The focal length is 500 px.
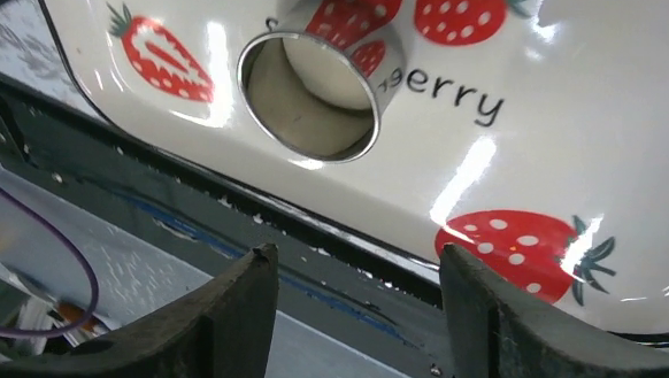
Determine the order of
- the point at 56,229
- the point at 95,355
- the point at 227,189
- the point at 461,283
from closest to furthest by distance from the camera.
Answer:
the point at 95,355 < the point at 461,283 < the point at 227,189 < the point at 56,229

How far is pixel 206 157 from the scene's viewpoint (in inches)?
12.44

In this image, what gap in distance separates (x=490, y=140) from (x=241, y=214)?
19.8 centimetres

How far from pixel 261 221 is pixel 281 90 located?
0.480 ft

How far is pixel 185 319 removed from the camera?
0.089m

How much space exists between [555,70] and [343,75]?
0.086 meters

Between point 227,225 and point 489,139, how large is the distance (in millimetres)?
224

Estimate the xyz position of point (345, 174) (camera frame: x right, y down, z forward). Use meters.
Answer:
(0.006, -0.008, 0.265)

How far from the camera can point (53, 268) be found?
671 mm

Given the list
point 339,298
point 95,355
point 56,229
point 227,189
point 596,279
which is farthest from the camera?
point 56,229

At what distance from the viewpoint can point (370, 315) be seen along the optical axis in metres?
0.374

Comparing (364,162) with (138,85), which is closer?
(364,162)

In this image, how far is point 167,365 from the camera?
6.7cm

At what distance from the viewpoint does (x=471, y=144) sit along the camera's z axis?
214mm

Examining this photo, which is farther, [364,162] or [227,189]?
[227,189]

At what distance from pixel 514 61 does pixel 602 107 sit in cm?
3.6

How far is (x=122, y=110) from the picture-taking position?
31.9 cm

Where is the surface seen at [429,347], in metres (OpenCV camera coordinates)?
(0.071, 0.118, 0.365)

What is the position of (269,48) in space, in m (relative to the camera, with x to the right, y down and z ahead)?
(-0.026, -0.057, 0.203)

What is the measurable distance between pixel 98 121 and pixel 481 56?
27.8cm

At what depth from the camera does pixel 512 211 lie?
231mm

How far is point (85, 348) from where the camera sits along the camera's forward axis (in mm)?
77

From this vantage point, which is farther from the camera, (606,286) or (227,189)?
(227,189)
